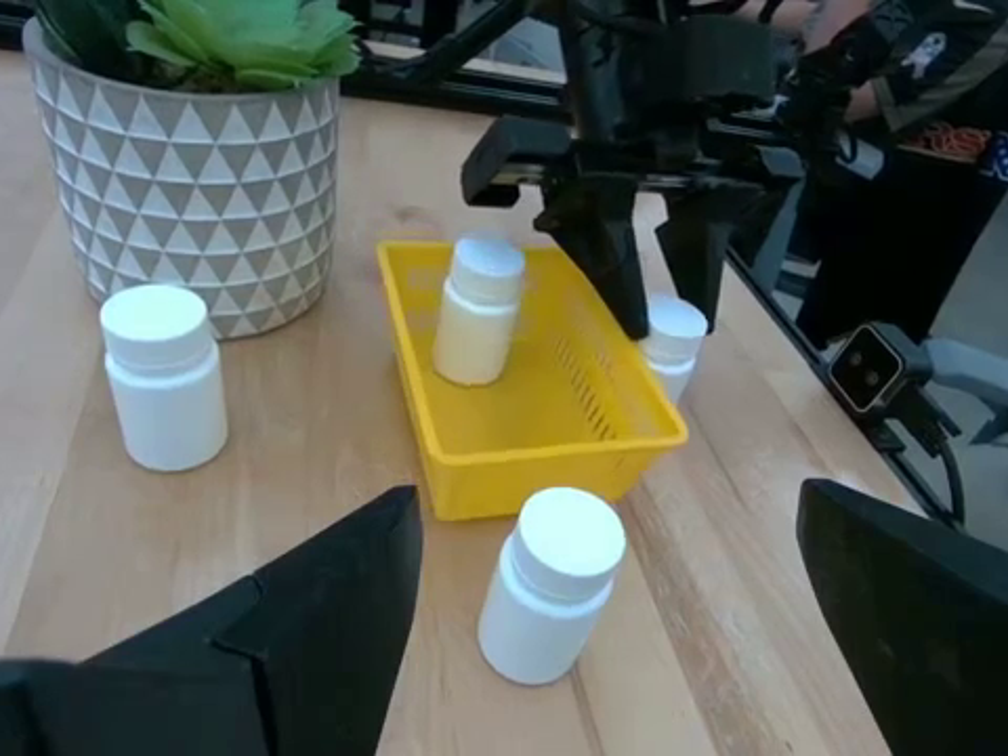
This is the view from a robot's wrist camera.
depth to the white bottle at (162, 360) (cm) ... 25
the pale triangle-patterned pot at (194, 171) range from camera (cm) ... 29
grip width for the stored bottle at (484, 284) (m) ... 0.04
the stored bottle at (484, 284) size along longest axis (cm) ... 8
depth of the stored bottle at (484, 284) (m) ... 0.33
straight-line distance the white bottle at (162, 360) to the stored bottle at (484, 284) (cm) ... 14
